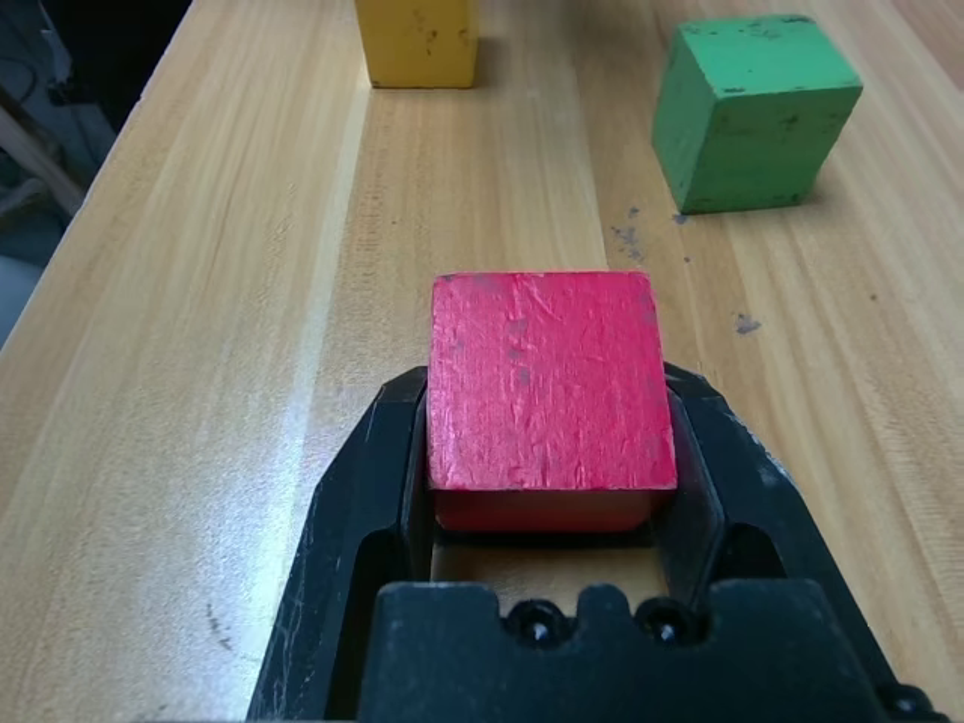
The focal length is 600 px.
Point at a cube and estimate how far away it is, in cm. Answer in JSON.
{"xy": [546, 395], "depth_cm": 10.6}
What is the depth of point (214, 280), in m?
0.17
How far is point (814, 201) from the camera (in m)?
0.19
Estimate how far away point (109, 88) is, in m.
0.86
